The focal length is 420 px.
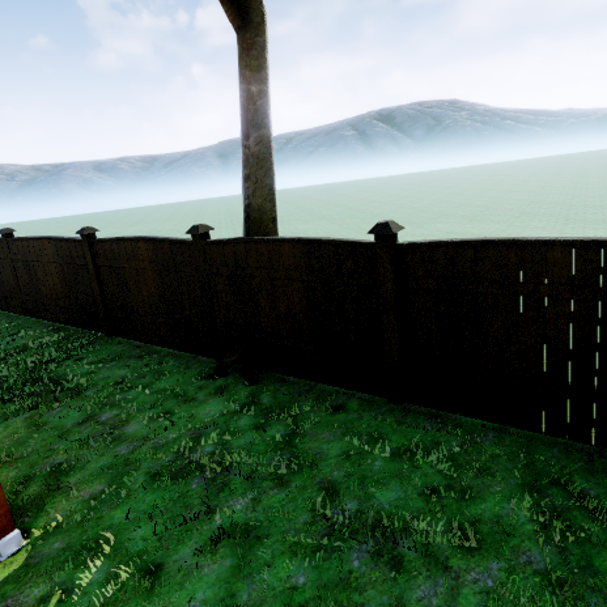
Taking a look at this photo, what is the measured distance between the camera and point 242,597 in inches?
129

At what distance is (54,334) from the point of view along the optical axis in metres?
9.28

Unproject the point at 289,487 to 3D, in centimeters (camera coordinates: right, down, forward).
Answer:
(-12, 174, 423)

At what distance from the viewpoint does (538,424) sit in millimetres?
4440

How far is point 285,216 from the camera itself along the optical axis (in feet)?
88.8

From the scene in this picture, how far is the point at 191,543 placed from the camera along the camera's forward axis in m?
3.78

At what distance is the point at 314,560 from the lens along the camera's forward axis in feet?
11.4

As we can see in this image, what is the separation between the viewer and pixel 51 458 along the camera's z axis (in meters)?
5.13

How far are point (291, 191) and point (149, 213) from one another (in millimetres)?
17186

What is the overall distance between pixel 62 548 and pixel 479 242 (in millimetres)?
4707

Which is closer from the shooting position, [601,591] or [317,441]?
[601,591]

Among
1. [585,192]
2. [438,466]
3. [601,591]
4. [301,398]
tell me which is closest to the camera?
[601,591]

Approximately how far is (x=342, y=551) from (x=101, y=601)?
1827 mm

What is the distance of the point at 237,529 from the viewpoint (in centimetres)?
385

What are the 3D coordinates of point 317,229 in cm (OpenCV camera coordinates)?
(68, -359, 1965)

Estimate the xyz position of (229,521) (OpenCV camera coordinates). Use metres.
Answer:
(-0.65, 1.90, 3.94)

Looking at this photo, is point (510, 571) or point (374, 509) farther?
point (374, 509)

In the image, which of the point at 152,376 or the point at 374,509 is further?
the point at 152,376

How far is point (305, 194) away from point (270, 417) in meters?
40.7

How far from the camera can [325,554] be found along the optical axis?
11.5 feet

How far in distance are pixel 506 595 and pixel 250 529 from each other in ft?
6.56

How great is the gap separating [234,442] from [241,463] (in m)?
0.48

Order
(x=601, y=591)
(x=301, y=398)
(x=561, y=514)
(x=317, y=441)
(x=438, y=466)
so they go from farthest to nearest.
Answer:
(x=301, y=398)
(x=317, y=441)
(x=438, y=466)
(x=561, y=514)
(x=601, y=591)
